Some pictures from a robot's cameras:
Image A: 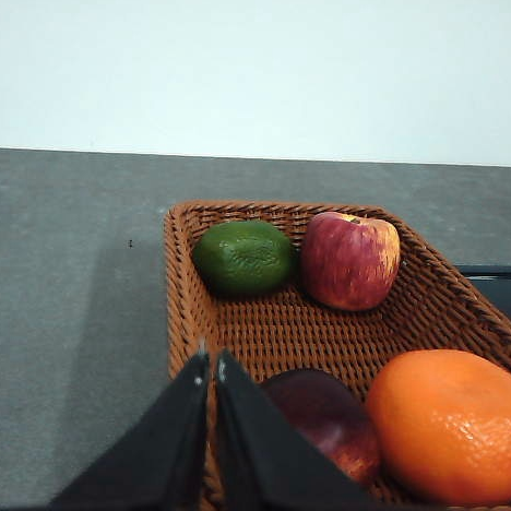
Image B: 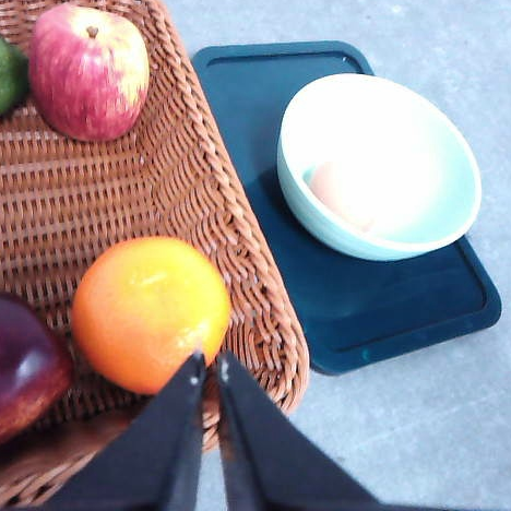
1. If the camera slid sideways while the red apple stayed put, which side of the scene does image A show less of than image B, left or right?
Right
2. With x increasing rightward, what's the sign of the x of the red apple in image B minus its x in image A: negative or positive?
Negative
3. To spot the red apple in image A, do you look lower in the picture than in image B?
Yes
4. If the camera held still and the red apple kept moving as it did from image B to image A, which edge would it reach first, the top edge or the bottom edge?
The bottom edge
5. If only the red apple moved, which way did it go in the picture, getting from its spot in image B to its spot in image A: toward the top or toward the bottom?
Toward the bottom
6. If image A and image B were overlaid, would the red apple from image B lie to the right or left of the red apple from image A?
Left
